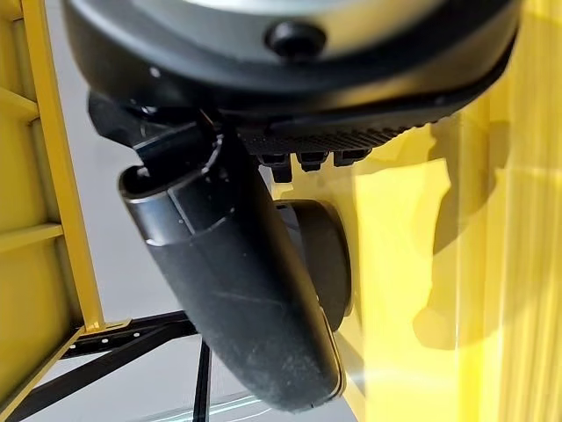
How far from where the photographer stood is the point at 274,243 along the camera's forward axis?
0.065 m

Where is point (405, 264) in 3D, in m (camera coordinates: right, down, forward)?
(0.072, 0.026, 0.153)

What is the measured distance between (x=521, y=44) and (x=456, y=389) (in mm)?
148

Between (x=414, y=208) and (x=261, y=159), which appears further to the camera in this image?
(x=414, y=208)

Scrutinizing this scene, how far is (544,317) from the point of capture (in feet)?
0.297

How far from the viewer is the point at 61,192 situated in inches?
18.15

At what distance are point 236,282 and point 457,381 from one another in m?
0.134

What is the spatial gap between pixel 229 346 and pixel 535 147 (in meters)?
0.113

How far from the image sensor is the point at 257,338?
7.0 centimetres

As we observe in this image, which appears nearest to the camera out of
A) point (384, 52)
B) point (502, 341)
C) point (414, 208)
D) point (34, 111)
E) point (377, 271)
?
point (384, 52)

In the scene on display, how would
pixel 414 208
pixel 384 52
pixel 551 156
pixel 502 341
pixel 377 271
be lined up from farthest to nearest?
1. pixel 377 271
2. pixel 414 208
3. pixel 502 341
4. pixel 551 156
5. pixel 384 52

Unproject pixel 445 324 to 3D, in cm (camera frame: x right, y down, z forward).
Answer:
(8.2, 5.3, 13.1)

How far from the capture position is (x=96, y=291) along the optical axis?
0.494 m

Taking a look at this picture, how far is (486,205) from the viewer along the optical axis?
0.339 feet

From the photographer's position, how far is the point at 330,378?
0.080 meters

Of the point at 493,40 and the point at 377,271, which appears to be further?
the point at 377,271

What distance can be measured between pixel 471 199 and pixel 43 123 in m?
0.620

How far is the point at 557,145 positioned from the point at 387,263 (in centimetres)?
10.2

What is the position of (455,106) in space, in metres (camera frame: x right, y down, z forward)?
(0.040, -0.026, 0.061)

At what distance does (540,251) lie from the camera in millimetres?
88

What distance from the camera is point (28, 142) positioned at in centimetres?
44.1

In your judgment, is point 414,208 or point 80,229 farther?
point 80,229

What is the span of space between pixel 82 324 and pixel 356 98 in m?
0.617
